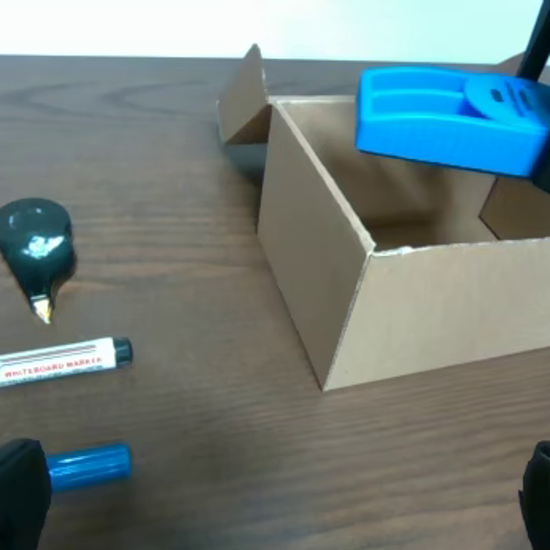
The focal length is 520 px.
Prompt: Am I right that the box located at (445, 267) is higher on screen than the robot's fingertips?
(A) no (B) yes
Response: B

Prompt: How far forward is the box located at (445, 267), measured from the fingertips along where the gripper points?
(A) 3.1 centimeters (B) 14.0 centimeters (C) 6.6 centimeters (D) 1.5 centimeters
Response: B

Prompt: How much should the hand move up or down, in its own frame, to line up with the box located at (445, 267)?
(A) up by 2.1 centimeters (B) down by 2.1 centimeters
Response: B

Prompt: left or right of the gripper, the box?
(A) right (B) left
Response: A

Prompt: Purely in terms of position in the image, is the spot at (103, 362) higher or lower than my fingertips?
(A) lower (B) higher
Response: B

